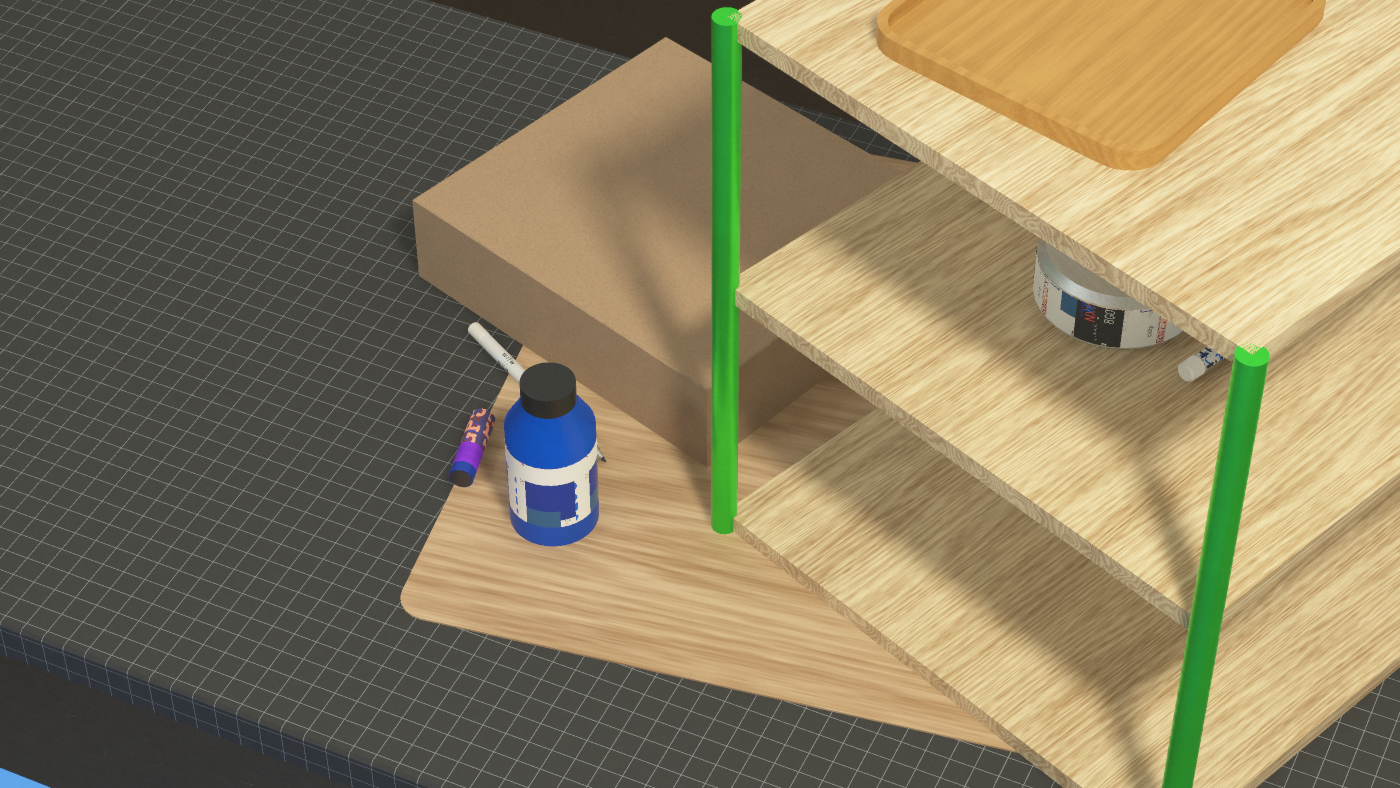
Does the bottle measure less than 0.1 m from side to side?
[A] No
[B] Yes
[B]
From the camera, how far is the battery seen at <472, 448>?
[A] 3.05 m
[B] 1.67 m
[B]
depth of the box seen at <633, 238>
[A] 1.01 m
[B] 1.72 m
[B]
